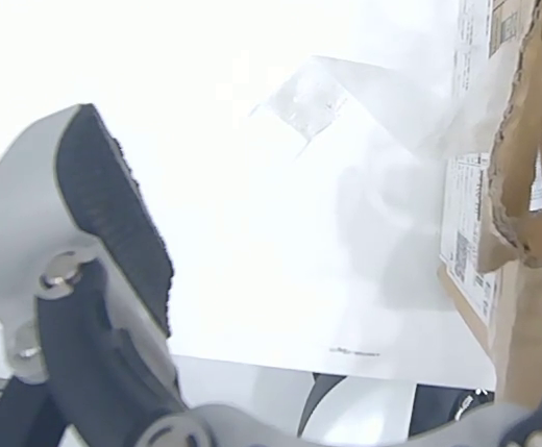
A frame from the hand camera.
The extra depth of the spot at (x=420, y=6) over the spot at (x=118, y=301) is 9.6 inches.
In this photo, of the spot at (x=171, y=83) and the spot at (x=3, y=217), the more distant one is the spot at (x=171, y=83).
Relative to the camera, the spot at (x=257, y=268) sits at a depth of 15.4 inches.
